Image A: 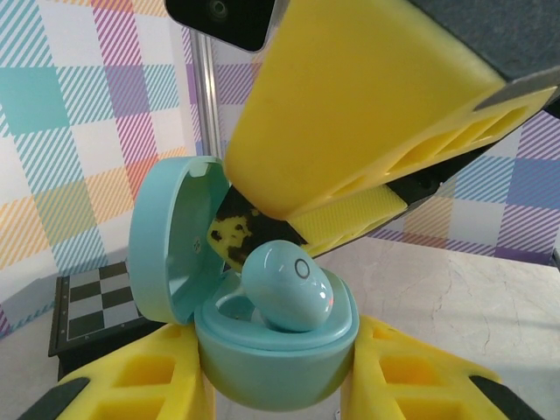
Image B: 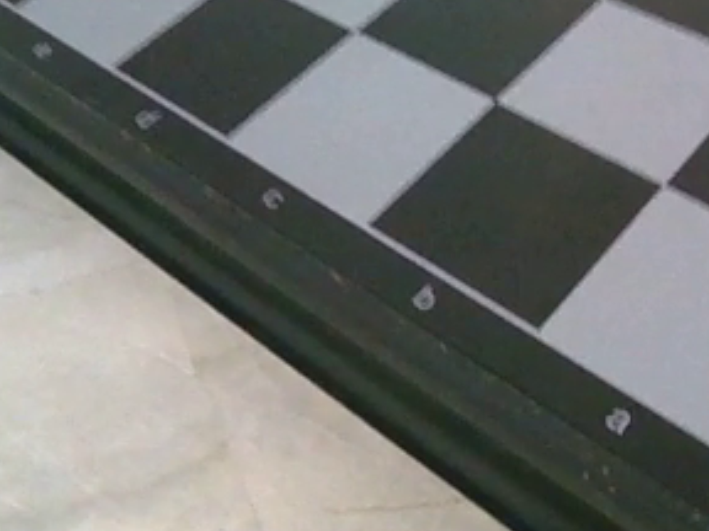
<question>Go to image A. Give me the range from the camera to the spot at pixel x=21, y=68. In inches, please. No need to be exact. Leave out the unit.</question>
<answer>19</answer>
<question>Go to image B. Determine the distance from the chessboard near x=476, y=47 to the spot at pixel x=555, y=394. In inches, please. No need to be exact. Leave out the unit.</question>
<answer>3</answer>
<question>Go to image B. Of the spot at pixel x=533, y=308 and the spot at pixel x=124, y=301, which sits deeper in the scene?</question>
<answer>spot at pixel x=124, y=301</answer>
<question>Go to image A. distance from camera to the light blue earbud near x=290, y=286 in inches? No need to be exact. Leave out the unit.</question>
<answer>3</answer>
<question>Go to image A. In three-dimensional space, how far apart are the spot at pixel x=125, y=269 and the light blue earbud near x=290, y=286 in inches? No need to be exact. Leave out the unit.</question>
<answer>21</answer>
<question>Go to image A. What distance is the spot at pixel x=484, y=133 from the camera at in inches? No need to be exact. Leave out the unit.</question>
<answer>3</answer>
